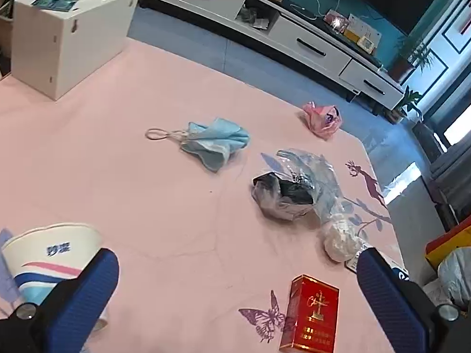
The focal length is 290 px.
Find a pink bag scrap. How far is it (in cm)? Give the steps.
Position in the image: (322, 118)
Edges: (319, 106), (328, 139)
Size in pixels = √((328 − 319)² + (139 − 106)²) = 34 px
Physical size ≈ 6.9 cm
Distance from the camera = focal length × physical size / size in pixels = 290 × 6.9 / 34 = 58.9 cm
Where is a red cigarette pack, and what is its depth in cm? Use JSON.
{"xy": [312, 318], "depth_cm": 27.6}
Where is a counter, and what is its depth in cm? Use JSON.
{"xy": [176, 196], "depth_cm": 32.7}
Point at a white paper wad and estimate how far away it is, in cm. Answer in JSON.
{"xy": [338, 239], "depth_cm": 34.9}
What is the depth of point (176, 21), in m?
1.68
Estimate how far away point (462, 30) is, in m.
1.81
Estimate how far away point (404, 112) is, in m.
2.35
